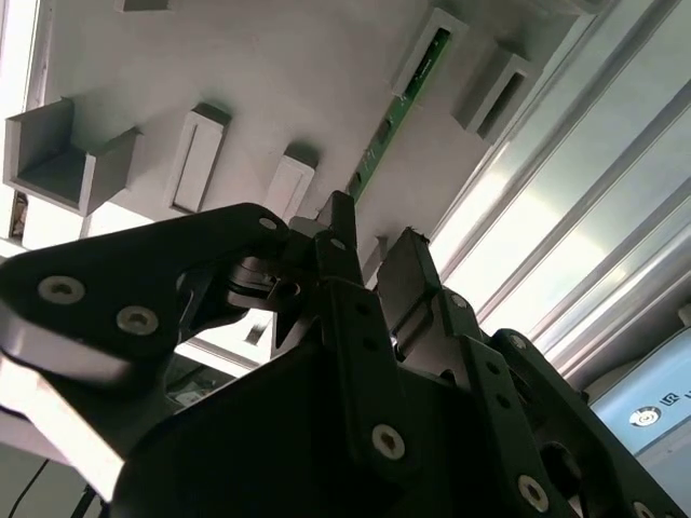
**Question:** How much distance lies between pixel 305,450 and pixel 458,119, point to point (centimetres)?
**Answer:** 17.4 cm

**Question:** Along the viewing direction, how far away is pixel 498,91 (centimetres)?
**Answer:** 17.6 cm

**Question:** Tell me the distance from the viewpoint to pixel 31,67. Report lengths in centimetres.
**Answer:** 20.8 cm

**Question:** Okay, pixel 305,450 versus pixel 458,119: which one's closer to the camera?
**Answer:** Pixel 305,450

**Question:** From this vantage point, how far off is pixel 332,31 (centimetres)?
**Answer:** 18.7 cm

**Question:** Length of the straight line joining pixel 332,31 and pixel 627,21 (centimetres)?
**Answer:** 13.0 cm

